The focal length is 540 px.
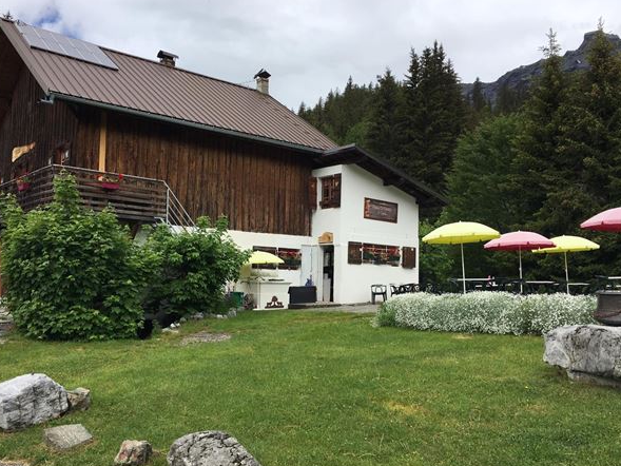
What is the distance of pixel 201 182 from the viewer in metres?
18.1

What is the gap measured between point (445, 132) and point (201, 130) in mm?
27706

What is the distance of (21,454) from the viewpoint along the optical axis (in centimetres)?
483

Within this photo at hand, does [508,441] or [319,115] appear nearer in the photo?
[508,441]

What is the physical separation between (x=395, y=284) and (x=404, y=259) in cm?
116

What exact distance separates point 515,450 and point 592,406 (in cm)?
155

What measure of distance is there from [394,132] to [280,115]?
21592mm

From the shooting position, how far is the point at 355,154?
65.1 ft

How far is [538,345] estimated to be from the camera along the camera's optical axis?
864 cm

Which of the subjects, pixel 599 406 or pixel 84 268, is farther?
pixel 84 268

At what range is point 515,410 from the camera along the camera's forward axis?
5.32 m

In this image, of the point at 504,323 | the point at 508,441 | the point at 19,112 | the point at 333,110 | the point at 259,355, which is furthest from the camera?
the point at 333,110

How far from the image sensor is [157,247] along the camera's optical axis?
13470 mm

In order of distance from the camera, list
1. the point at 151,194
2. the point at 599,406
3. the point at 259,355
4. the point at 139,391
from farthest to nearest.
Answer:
the point at 151,194 > the point at 259,355 > the point at 139,391 > the point at 599,406

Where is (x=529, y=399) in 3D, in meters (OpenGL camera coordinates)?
(2.28, -1.73, -5.67)

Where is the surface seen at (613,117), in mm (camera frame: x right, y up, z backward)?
(12266, 4681, -22267)

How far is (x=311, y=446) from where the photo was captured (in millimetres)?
4617

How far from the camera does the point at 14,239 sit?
11332 millimetres

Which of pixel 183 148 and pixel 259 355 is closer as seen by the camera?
pixel 259 355

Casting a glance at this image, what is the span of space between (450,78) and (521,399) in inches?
1725

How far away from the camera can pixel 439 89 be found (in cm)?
4390

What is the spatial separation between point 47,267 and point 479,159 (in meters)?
27.1

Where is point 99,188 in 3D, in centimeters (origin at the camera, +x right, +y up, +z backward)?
(-581, 123, -1487)
